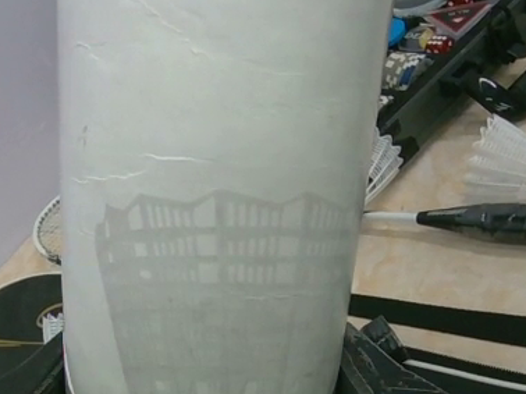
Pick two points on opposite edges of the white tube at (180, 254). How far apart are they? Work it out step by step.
Physical size ≈ 4.6 cm
Opposite edges: (64, 254), (354, 254)
Size in the image = 354 − 64 = 290 px
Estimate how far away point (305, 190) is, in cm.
8.6
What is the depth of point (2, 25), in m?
0.67
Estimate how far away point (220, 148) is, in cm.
8.2
